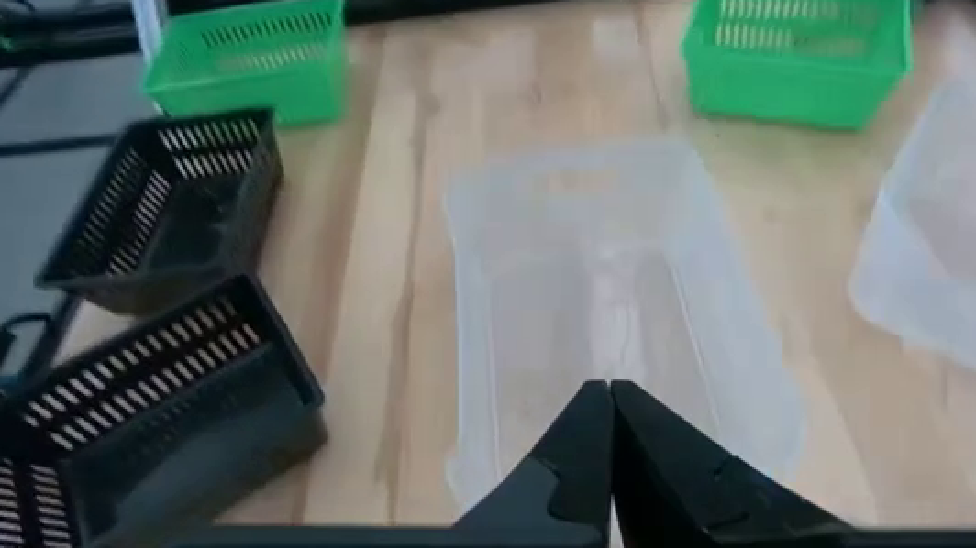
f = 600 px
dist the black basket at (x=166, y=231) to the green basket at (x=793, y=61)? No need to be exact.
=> about 45 cm
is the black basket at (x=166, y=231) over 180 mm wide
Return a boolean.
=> false
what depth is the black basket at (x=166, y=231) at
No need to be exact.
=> about 42 cm
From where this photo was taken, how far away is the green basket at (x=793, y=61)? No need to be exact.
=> about 40 cm
